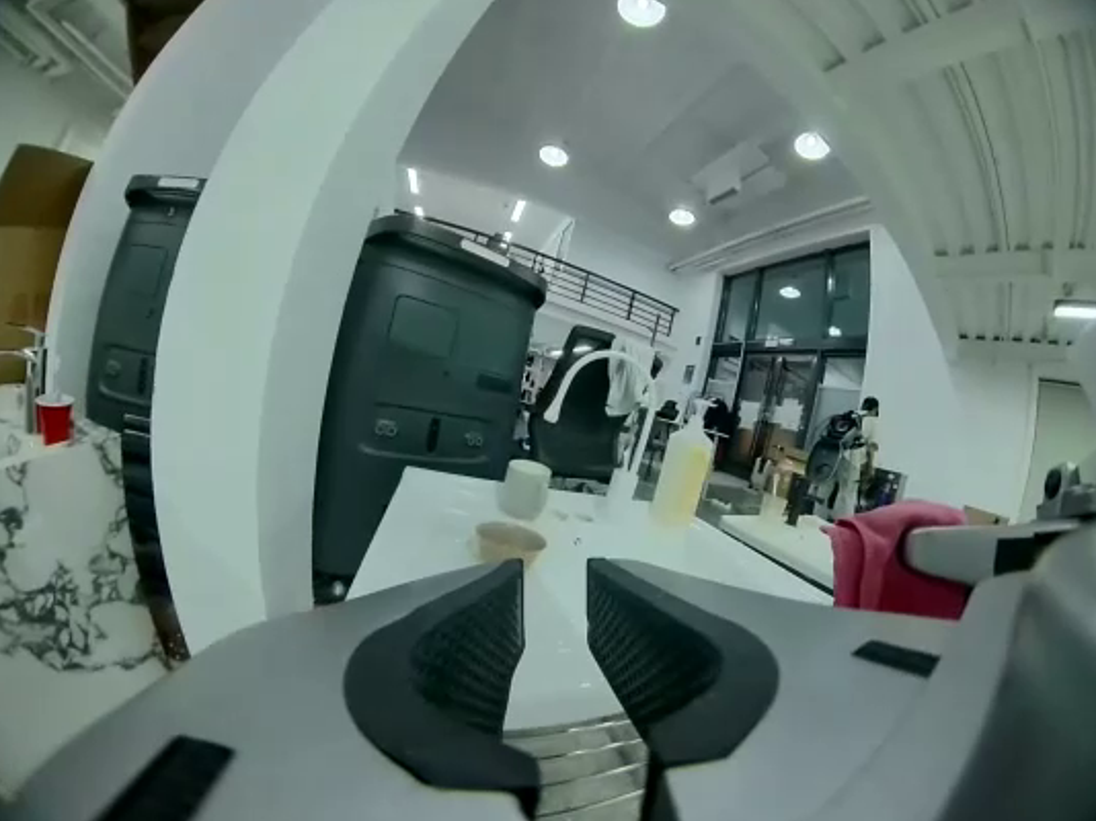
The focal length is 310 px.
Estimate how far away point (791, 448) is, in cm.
474.7
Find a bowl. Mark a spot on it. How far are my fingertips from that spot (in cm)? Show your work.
Where the fingertips would meet: pixel (573, 556), depth: about 11.0 cm
Bowl: pixel (507, 542), depth: about 46.9 cm
Forward = object depth - fingertip depth = 46.9 - 11.0 = 35.9 cm
Right of the fingertips: about -7.9 cm
Down from the fingertips: about 15.3 cm
Straight-line distance = sqrt(forward^2 + right^2 + down^2) = sqrt(35.9^2 + (-7.9)^2 + 15.3^2) = 39.8 cm
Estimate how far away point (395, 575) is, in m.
0.320
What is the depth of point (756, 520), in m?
0.922
